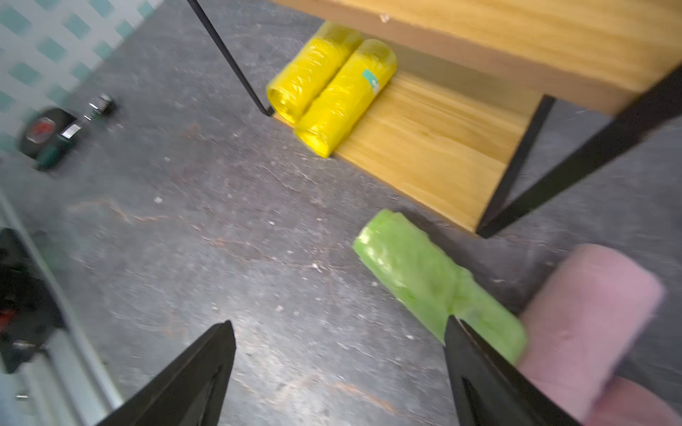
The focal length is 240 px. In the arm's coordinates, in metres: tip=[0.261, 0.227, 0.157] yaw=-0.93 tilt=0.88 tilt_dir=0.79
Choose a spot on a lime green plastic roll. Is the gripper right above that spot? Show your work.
Lime green plastic roll: at (437, 289)
Spot straight below the gripper: (363, 326)
Error right in the picture ≈ 0.062 m
Error up in the picture ≈ 0.028 m
Picture right, in the arm's axes = (cos(yaw), sin(yaw)) = (cos(-0.93), sin(-0.93)) = (0.598, -0.802)
Picture up, in the arm's axes = (-sin(yaw), cos(yaw)) = (0.802, 0.598)
Move = error right × picture right + error up × picture up = 0.062 × (0.598, -0.802) + 0.028 × (0.802, 0.598) = (0.060, -0.033) m
Target = tip + move = (0.261, 0.227) + (0.060, -0.033) = (0.321, 0.194) m
Length of the move = √(0.060² + (-0.033)²) = 0.068 m
Lined up (within 0.02 m)? 0.068 ≥ 0.02, so no
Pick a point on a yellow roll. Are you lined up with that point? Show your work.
Yellow roll: at (304, 77)
Spot straight below the gripper: (363, 326)
Error right in the picture ≈ -0.054 m
Error up in the picture ≈ 0.240 m
Picture right, in the arm's axes = (cos(yaw), sin(yaw)) = (cos(-0.93), sin(-0.93)) = (0.598, -0.802)
Picture up, in the arm's axes = (-sin(yaw), cos(yaw)) = (0.802, 0.598)
Move = error right × picture right + error up × picture up = -0.054 × (0.598, -0.802) + 0.240 × (0.802, 0.598) = (0.160, 0.187) m
Target = tip + move = (0.261, 0.227) + (0.160, 0.187) = (0.421, 0.414) m
Length of the move = √(0.160² + 0.187²) = 0.246 m
Lined up (within 0.02 m)? 0.246 ≥ 0.02, so no
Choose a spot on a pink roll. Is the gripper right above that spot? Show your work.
Pink roll: at (588, 314)
Spot straight below the gripper: (363, 326)
Error right in the picture ≈ 0.164 m
Error up in the picture ≈ 0.011 m
Picture right, in the arm's axes = (cos(yaw), sin(yaw)) = (cos(-0.93), sin(-0.93)) = (0.598, -0.802)
Picture up, in the arm's axes = (-sin(yaw), cos(yaw)) = (0.802, 0.598)
Move = error right × picture right + error up × picture up = 0.164 × (0.598, -0.802) + 0.011 × (0.802, 0.598) = (0.107, -0.125) m
Target = tip + move = (0.261, 0.227) + (0.107, -0.125) = (0.368, 0.102) m
Length of the move = √(0.107² + (-0.125)²) = 0.165 m
Lined up (within 0.02 m)? 0.165 ≥ 0.02, so no
